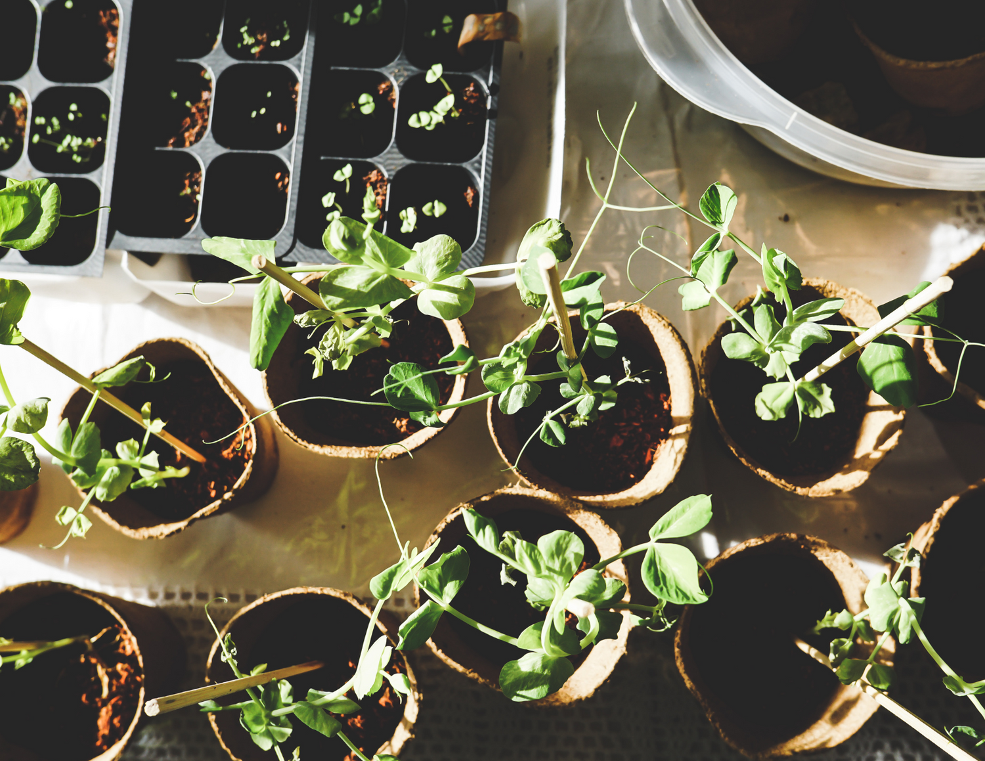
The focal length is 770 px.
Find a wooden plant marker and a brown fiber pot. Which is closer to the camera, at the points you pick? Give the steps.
Wooden plant marker: at (222, 688), depth ≈ 25.6 cm
Brown fiber pot: at (768, 648), depth ≈ 32.9 cm
Depths: 25.6 < 32.9
Closer to the camera: wooden plant marker
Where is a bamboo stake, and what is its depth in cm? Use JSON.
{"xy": [106, 398], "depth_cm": 27.3}
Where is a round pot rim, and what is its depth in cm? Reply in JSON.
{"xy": [839, 694], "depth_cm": 30.8}
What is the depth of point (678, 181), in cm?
37.7
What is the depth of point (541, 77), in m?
0.37
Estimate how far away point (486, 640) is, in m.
0.33
